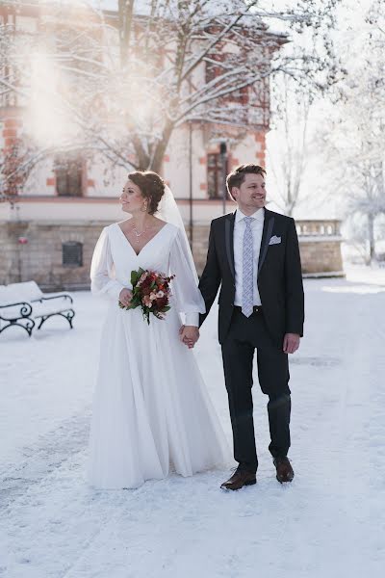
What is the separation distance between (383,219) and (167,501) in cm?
4824

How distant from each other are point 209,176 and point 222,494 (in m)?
23.7

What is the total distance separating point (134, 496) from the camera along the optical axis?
176 inches

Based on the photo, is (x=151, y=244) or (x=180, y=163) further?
(x=180, y=163)

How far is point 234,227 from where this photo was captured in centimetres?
471

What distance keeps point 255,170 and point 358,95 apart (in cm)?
1488

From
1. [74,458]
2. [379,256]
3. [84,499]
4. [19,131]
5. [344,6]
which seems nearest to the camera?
[84,499]

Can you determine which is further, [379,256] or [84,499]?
[379,256]

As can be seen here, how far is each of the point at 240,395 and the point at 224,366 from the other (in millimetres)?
213

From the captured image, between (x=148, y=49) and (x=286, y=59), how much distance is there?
102 inches

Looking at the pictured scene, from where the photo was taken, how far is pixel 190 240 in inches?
1056

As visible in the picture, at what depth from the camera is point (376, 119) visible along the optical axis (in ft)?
63.0

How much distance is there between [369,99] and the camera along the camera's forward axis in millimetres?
18406

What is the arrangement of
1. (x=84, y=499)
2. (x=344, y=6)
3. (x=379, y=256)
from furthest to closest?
(x=379, y=256) > (x=344, y=6) > (x=84, y=499)

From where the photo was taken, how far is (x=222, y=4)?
460 inches

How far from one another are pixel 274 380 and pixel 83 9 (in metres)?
11.5

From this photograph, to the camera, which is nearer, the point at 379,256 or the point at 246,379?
the point at 246,379

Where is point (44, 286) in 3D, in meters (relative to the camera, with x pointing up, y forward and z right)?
(0.08, 24.42, -4.93)

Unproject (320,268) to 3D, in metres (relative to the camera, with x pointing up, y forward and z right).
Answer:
(0.87, 30.94, 5.39)

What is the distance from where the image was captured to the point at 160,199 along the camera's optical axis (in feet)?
16.6

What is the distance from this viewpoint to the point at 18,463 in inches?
210

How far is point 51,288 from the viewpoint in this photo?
80.4ft

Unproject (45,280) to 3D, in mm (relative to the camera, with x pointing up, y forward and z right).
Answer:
(274, 24547, -4918)
